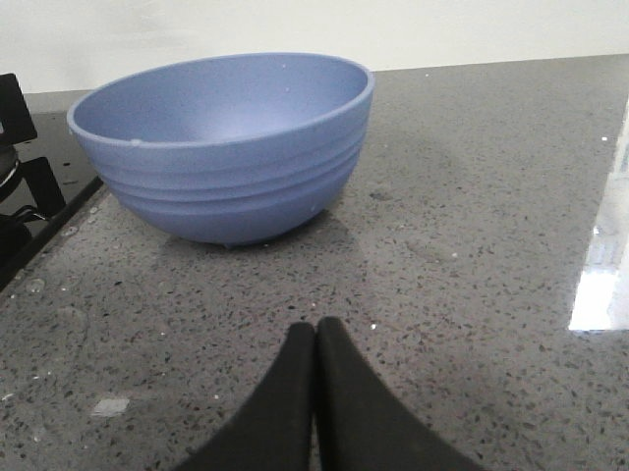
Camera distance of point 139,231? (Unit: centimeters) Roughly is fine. 27
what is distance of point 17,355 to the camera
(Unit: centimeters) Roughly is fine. 20
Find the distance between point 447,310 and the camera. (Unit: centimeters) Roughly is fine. 20
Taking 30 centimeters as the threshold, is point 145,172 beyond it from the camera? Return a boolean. False
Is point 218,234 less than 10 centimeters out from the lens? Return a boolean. False
